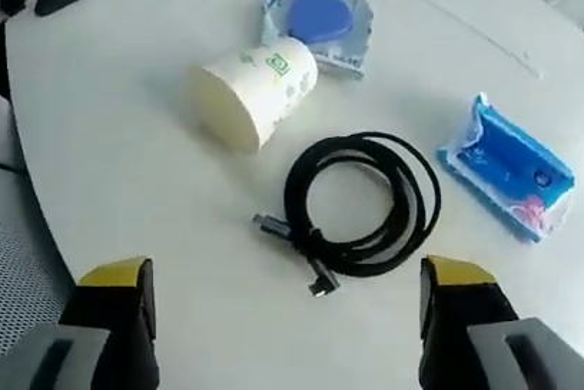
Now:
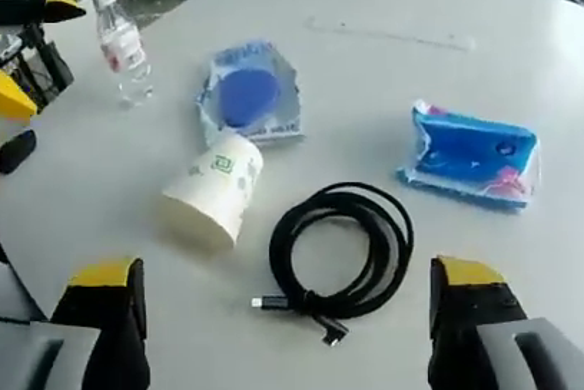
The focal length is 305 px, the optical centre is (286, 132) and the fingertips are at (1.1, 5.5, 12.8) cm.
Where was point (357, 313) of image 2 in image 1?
[355, 272]
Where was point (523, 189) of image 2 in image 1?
[542, 225]
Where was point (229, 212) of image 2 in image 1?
[266, 115]
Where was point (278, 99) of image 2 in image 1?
[348, 32]
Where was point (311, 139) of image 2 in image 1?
[368, 83]
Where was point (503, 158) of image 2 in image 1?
[535, 186]
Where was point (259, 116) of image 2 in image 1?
[324, 40]
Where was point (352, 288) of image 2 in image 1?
[359, 245]
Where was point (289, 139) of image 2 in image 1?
[348, 73]
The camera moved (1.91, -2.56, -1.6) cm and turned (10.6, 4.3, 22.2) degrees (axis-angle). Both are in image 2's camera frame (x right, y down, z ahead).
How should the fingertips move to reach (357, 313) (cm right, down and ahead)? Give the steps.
In image 1: (355, 272)
Lens distortion: large, but it has little effect on this depth
With the camera's turn undone = (355, 272) rotated by (-10.6, -4.3, -22.2) degrees = (400, 305)
Shift in x = 400 - 357 = 43 px
Pixels from centre = 400 - 286 = 114 px
Depth = (focal length · move right - pixels from centre · move ahead) / shift = (305 · 1.91 - 114 · (-1.6)) / 43 = (582.55 - (-182.4)) / 43 = 764.95 / 43 = 17.8 cm
Right of the camera ≈ 4.9 cm
Down from the camera ≈ 12.4 cm
From the fingertips = (right, down, depth) - fingertips = (4.9, 12.4, 17.8) - (1.1, 5.5, 12.8) = (3.8, 6.9, 5.0) cm
If I closed now, would that point be between the fingertips? no
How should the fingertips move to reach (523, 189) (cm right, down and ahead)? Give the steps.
In image 1: (542, 225)
Lens distortion: too large to triangulate
Estimated depth ≈ 21.2 cm
Right of the camera ≈ 21.6 cm
Down from the camera ≈ 5.3 cm
From the fingertips = (right, down, depth) - fingertips = (21.6, 5.3, 21.2) - (1.1, 5.5, 12.8) = (20.5, -0.2, 8.4) cm
If I closed now, would that point be between the fingertips? no
